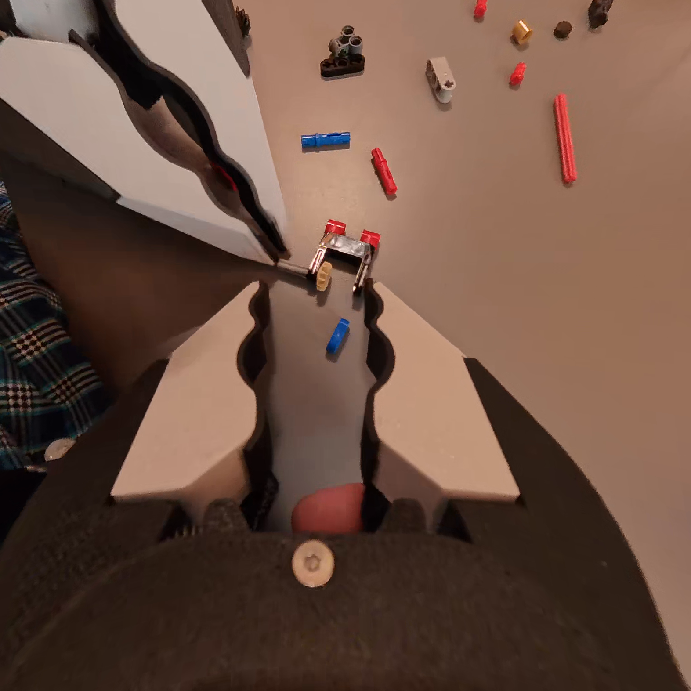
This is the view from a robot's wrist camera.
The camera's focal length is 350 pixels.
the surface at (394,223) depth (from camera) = 164 millimetres
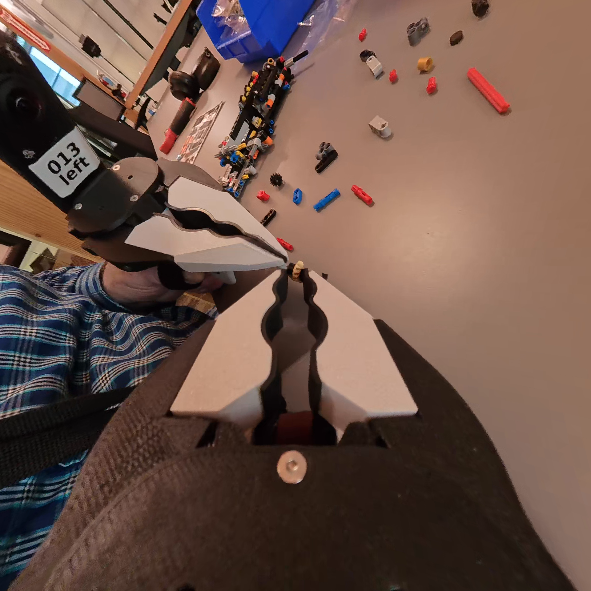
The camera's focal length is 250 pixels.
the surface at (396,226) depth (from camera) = 160 millimetres
